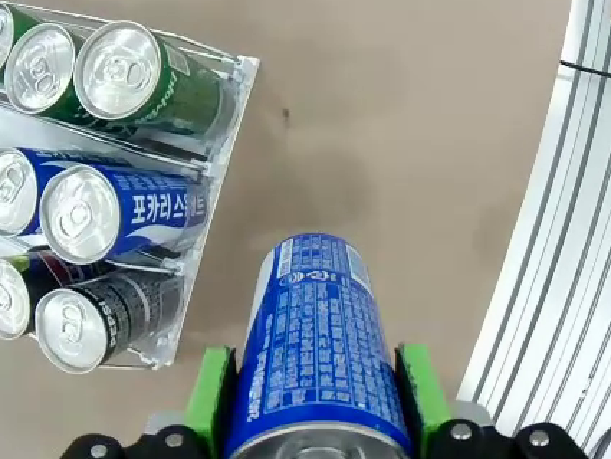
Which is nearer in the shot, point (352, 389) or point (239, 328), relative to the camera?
point (352, 389)

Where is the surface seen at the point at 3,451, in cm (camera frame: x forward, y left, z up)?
(45.4, 32.4, -23.9)

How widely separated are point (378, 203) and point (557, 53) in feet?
0.59

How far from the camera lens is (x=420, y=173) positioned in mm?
369

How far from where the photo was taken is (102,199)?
0.840ft

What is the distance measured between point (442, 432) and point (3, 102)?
18.23 inches

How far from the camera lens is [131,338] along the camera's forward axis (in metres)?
0.32

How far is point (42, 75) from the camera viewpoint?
0.26 m

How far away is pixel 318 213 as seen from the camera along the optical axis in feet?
1.26

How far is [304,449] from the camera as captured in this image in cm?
10.8

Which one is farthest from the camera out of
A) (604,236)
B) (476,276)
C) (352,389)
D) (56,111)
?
(604,236)

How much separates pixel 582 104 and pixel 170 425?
0.51 meters

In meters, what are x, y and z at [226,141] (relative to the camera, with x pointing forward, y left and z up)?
(0.383, 0.060, 0.066)

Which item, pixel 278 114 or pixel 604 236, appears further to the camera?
pixel 604 236

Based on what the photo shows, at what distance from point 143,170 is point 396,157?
17.8cm

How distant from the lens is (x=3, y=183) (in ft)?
0.87

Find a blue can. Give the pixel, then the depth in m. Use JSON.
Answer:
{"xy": [317, 348], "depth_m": 0.133}

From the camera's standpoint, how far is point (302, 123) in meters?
0.38
